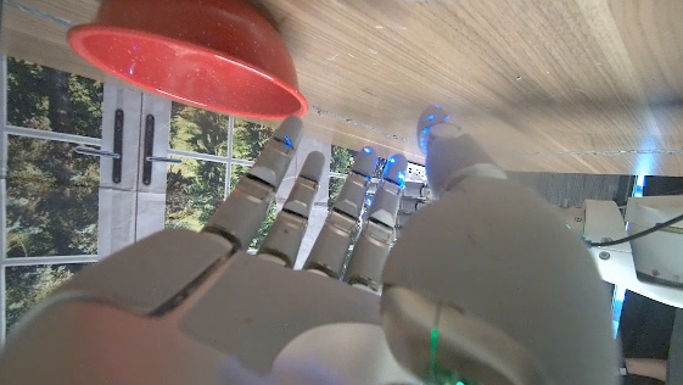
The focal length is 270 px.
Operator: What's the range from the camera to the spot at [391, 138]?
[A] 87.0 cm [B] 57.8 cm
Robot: B
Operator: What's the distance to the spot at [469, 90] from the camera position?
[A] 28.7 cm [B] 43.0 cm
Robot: A
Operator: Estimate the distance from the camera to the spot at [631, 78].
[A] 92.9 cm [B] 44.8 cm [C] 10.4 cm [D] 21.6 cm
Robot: D
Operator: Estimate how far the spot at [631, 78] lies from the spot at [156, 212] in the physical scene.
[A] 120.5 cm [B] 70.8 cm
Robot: B
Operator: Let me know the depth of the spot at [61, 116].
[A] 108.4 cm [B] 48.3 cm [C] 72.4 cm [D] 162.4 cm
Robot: B
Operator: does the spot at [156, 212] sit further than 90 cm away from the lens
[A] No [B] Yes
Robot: A
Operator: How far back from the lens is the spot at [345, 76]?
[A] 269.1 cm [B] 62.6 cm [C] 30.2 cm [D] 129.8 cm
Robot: C
